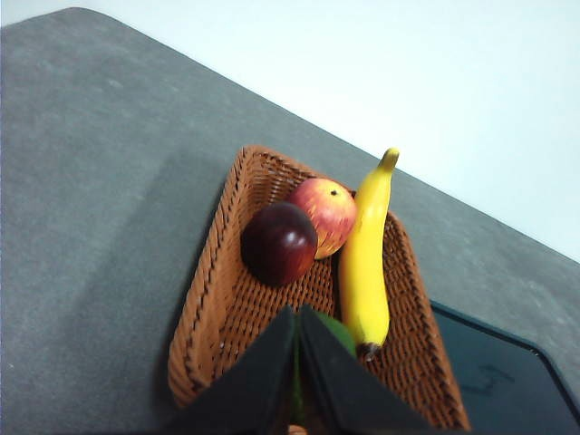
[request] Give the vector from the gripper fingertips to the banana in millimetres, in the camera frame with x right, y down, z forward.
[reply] (55, 23, 234)
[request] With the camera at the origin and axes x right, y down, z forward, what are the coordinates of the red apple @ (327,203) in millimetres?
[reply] (28, -13, 372)
